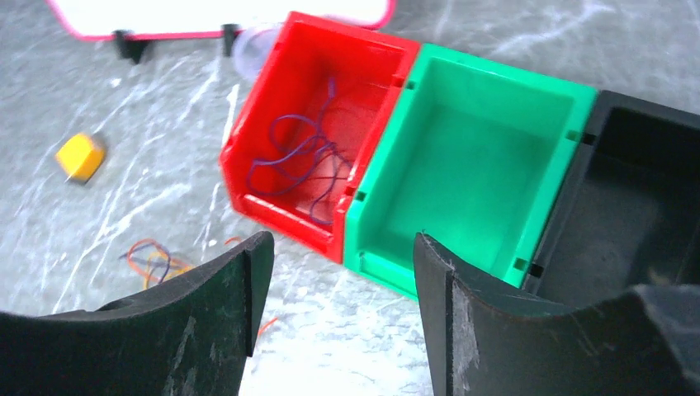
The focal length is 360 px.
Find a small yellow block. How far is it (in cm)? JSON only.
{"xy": [81, 153], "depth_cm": 41.5}
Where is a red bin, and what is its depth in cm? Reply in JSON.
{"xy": [333, 131], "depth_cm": 35.5}
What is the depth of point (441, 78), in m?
0.28
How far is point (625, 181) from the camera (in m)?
0.28
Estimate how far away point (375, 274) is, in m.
0.28
